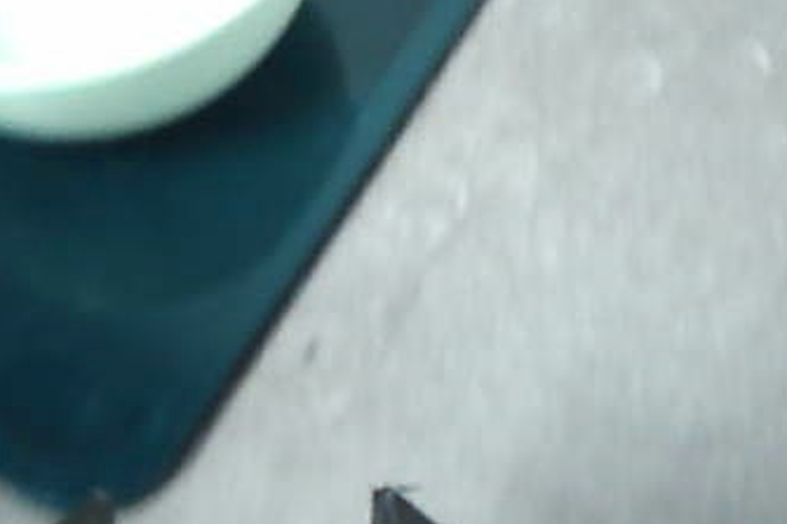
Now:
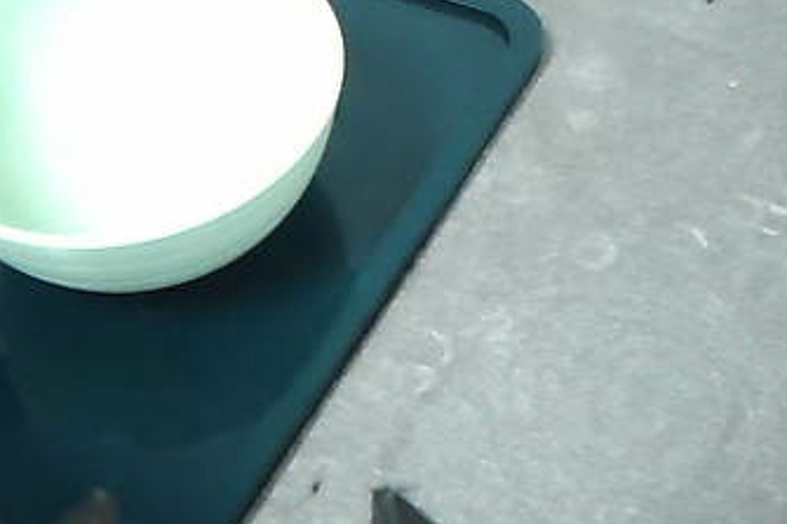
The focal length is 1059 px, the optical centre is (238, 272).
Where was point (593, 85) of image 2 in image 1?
out of view
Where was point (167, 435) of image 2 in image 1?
[141, 298]
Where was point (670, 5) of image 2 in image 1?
out of view
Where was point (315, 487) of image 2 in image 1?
[310, 354]
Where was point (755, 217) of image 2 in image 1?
out of view
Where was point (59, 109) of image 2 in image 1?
out of view
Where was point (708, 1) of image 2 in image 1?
out of view
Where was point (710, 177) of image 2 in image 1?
out of view
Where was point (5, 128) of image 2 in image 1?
out of view
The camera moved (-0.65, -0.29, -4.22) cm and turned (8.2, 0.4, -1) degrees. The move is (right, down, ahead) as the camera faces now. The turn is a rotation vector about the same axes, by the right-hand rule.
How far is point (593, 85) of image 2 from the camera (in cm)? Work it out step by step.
Same point in image 1: out of view, so can't triangulate
Estimated depth ≈ 37.3 cm
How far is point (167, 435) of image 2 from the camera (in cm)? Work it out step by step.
Same point in image 1: (141, 298)
Lens distortion: small
With the camera's turn undone = (141, 298) rotated by (-8.2, -0.4, 1) degrees = (130, 449)
Shift in x = 130 − 167 = -37 px
Pixels from centre = 130 − 238 = -108 px
Depth = (focal length × move right − pixels from centre × move ahead) ÷ shift = (1059 × (-0.65) − (-108) × (-4.22)) ÷ (-37) = (-688.35 − 455.76) ÷ (-37) = -1144.11 ÷ (-37) = 30.9 cm
